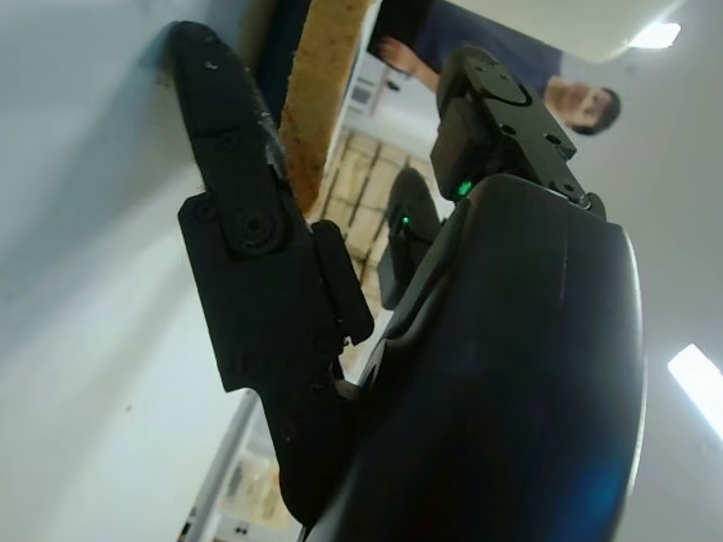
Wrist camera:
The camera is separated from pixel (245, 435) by 148.6 cm.
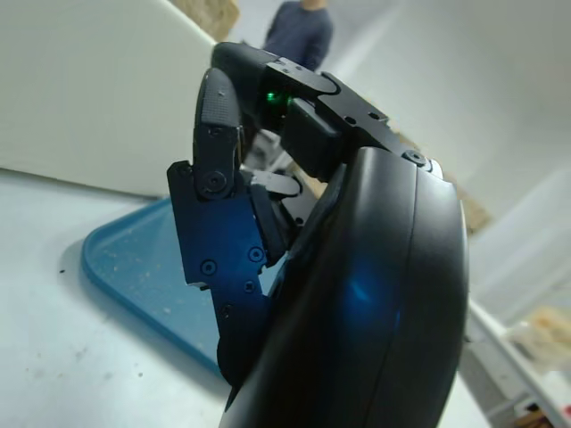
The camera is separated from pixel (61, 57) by 15.8 cm.
